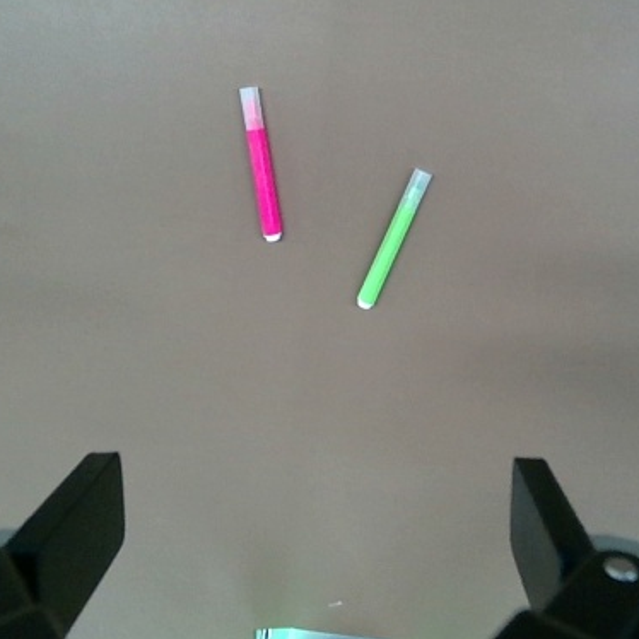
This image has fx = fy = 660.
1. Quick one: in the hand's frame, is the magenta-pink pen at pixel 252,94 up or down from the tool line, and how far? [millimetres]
130 up
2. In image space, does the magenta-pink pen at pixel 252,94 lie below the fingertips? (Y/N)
N.
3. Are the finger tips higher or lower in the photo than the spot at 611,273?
Lower.
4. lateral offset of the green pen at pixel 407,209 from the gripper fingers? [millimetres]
48 to the right
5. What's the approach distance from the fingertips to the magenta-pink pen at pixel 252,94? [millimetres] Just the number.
411
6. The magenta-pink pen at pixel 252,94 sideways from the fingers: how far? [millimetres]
83 to the left
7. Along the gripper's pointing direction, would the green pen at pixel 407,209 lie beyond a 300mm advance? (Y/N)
Y.
